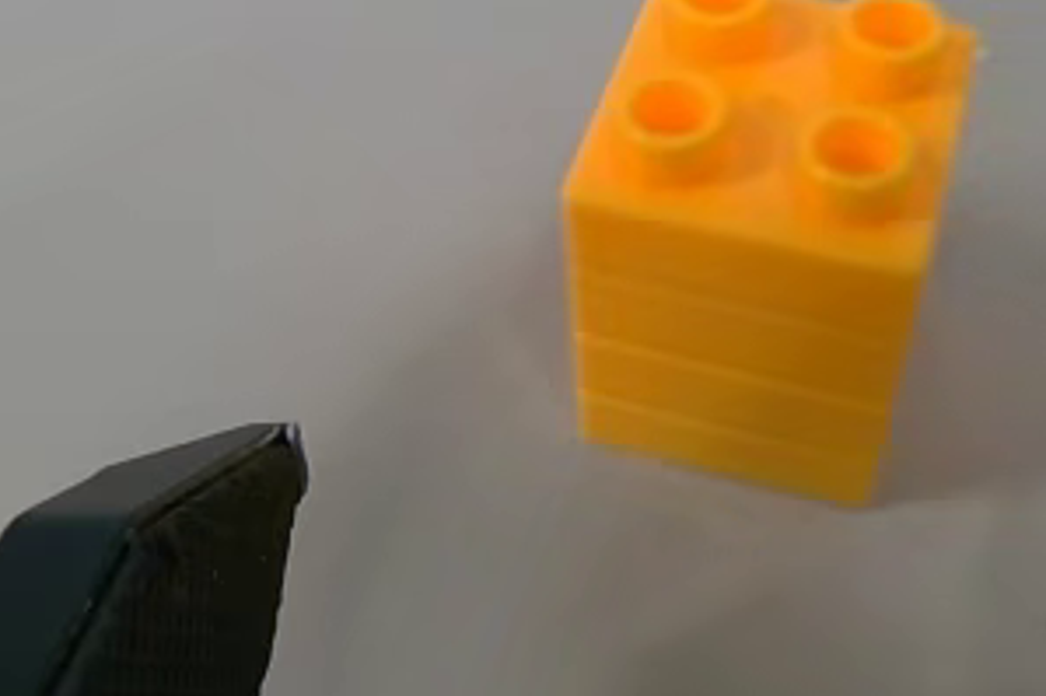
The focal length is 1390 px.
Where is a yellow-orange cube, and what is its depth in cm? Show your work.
Position in the image: (767, 232)
Edge pixels: (567, 177), (928, 262)
Apparent span = sqrt((928 - 567)^2 + (262 - 177)^2) = 371 px
Real span ≈ 3.3 cm
Distance from the camera = focal length * real span / apparent span = 1390 * 3.3 / 371 = 12.4 cm
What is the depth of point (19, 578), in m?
0.069
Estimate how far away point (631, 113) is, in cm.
12.4
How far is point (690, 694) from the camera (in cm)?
13.4
